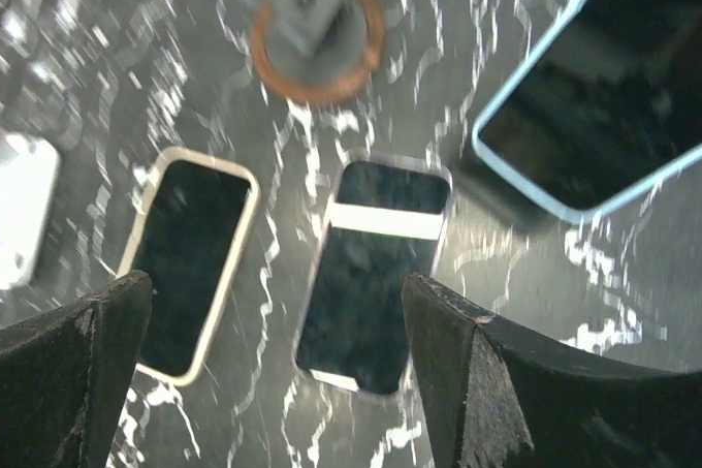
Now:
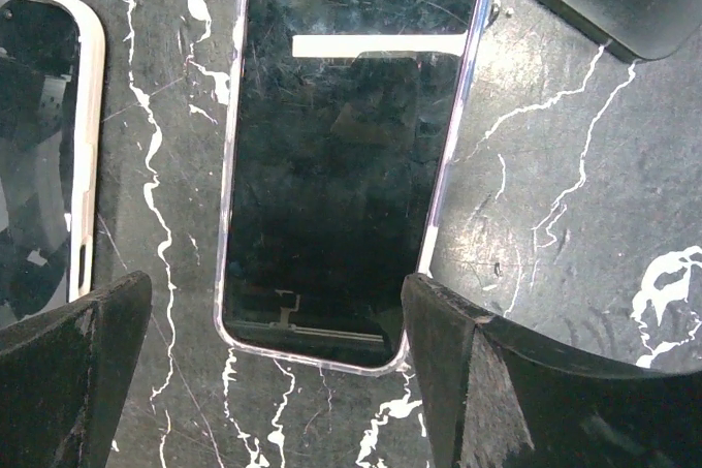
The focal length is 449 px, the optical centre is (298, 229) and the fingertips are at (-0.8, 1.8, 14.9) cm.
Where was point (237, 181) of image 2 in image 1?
[319, 272]
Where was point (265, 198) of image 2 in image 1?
[333, 285]
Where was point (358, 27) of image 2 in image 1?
[390, 205]
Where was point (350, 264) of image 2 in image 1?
[375, 329]
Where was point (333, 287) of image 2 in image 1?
[364, 344]
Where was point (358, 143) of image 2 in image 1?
[387, 261]
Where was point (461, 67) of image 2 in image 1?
[440, 232]
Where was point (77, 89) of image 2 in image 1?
[241, 216]
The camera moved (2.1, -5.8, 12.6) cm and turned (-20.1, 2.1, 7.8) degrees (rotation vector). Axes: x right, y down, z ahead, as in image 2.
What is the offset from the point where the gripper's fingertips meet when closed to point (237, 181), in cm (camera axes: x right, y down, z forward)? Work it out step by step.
Same point in image 1: (319, 272)
Lens distortion: small
With the camera's turn undone = (319, 272) rotated by (20.1, -2.1, -7.8) degrees = (298, 110)
Parallax in y = 110 - 181 = -71 px
Pixels from centre = 110 - 229 = -119 px
Depth = (focal length * move down - pixels from centre * move ahead) / parallax = (449 * (-5.8) - (-119) * 12.6) / (-71) = (-2604.2 - (-1499.4)) / (-71) = -1104.8 / (-71) = 15.6 cm
Right of the camera = (x - centre x) * depth / focal length = (237 - 298) * 15.6 / 449 = -2.1 cm
Down from the camera = (y - centre y) * depth / focal length = (181 - 229) * 15.6 / 449 = -1.7 cm
From the fingertips = (right, down, depth) - fingertips = (-2.1, -1.7, 15.6) - (-0.8, 1.8, 14.9) = (-1.3, -3.5, 0.7) cm
Would the fingertips close on that exact spot? no
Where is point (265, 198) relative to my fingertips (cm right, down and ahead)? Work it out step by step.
Same point in image 1: (333, 285)
Lens distortion: small
With the camera's turn undone = (333, 285) rotated by (20.1, -2.1, -7.8) degrees = (313, 122)
Parallax in y = 122 - 198 = -76 px
Pixels from centre = 122 - 229 = -107 px
Depth = (focal length * move down - pixels from centre * move ahead) / parallax = (449 * (-5.8) - (-107) * 12.6) / (-76) = (-2604.2 - (-1348.2)) / (-76) = -1256 / (-76) = 16.5 cm
Right of the camera = (x - centre x) * depth / focal length = (265 - 298) * 16.5 / 449 = -1.2 cm
Down from the camera = (y - centre y) * depth / focal length = (198 - 229) * 16.5 / 449 = -1.1 cm
From the fingertips = (right, down, depth) - fingertips = (-1.2, -1.1, 16.5) - (-0.8, 1.8, 14.9) = (-0.4, -2.9, 1.6) cm
Would the fingertips close on that exact spot? no
